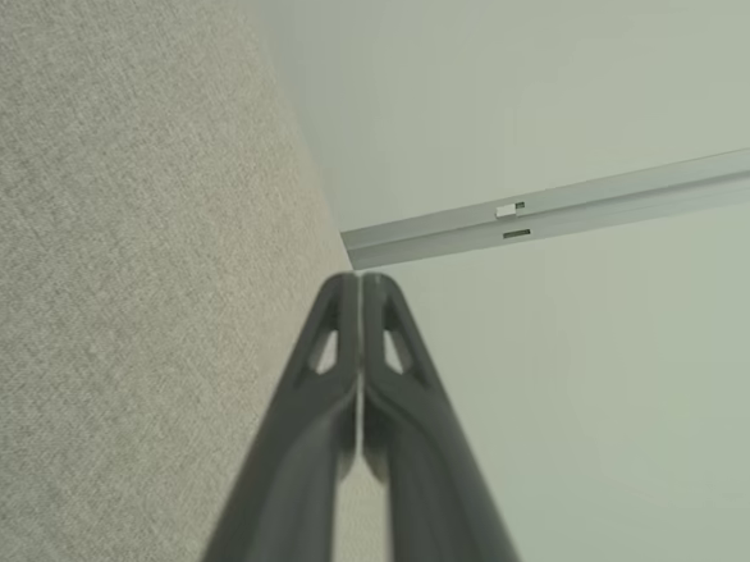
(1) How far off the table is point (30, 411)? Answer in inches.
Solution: 0
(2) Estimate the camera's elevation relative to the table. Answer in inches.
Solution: 6
